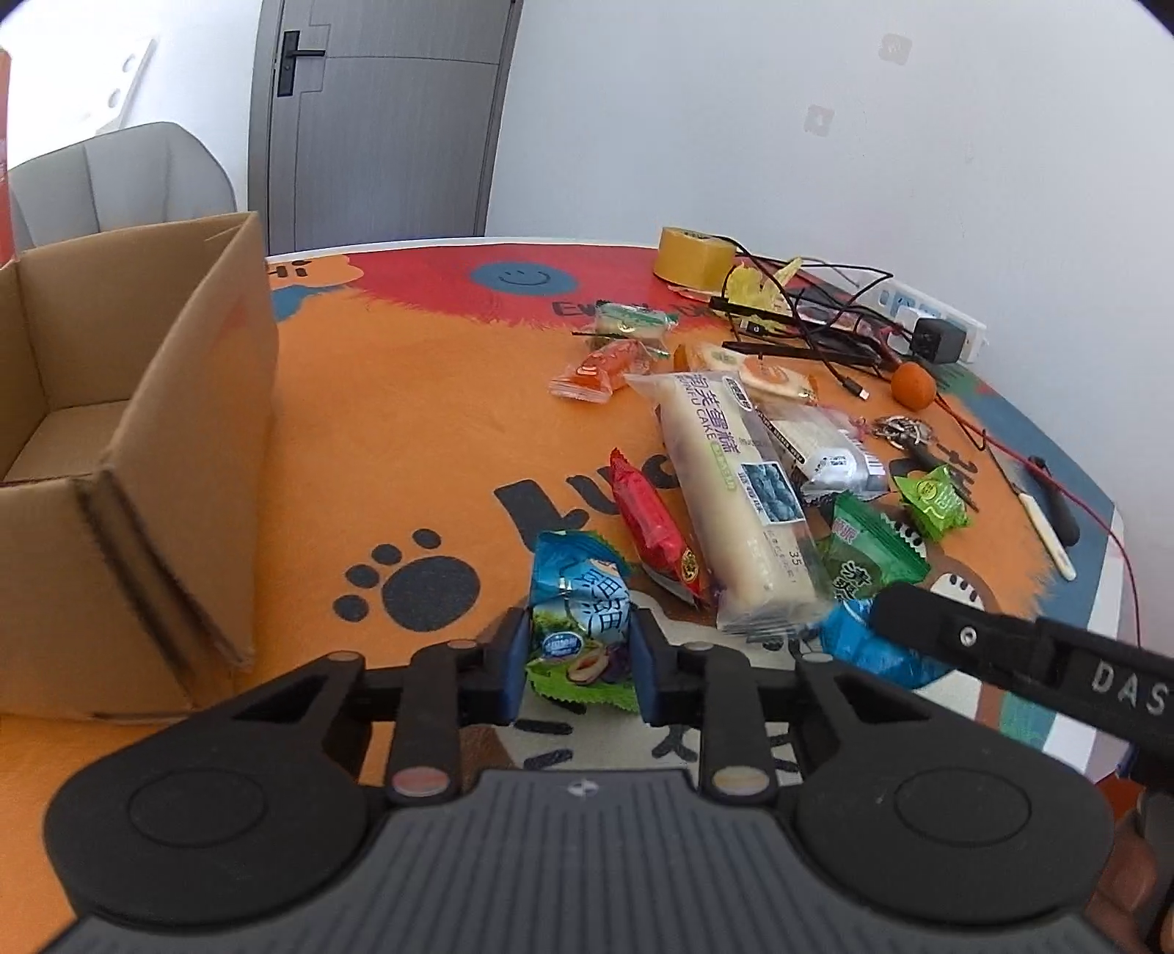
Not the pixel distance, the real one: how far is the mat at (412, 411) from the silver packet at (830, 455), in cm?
21.5 centimetres.
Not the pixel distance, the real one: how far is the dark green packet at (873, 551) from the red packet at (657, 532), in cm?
8.8 centimetres.
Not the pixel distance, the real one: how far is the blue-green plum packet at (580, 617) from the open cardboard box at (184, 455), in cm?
10.9 centimetres.
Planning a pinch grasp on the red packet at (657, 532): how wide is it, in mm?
18 millimetres.
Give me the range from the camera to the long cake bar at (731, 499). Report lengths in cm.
20.5 centimetres.
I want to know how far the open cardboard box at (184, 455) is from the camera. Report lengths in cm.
10.8 centimetres.
